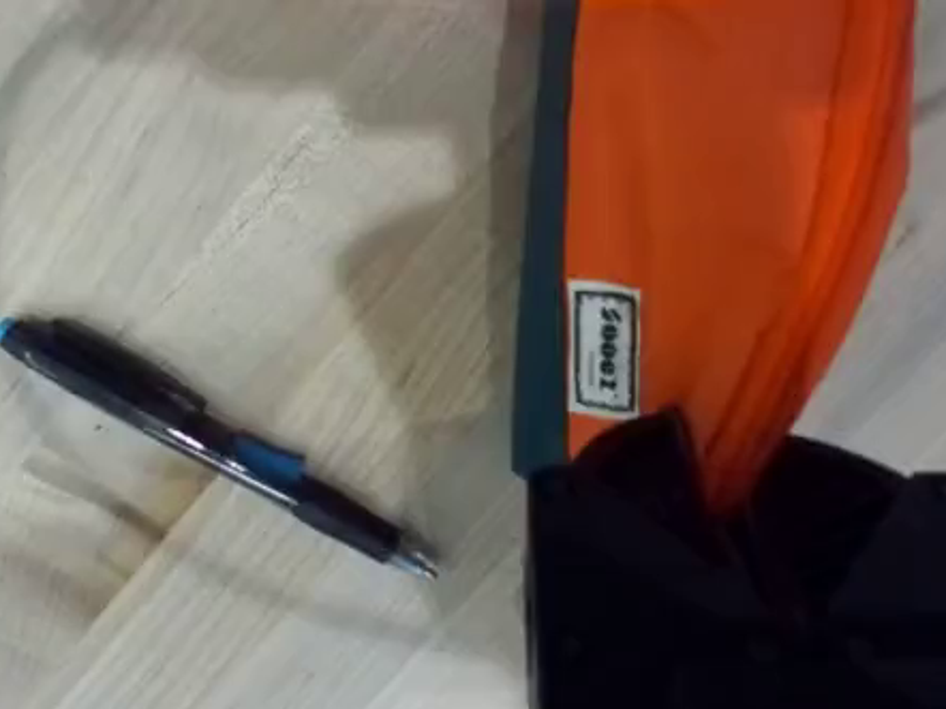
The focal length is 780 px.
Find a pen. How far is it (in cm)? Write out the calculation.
Location: (204, 438)
Edge pixels: (3, 317), (433, 556)
Span in the image = √((433 − 3)² + (556 − 317)²) = 492 px
Real span ≈ 14.5 cm
Distance from the camera = focal length × real span ÷ span in the image = 780 × 14.5 ÷ 492 = 23.0 cm
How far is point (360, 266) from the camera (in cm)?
23.2
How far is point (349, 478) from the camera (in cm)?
25.0
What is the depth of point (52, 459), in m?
0.232
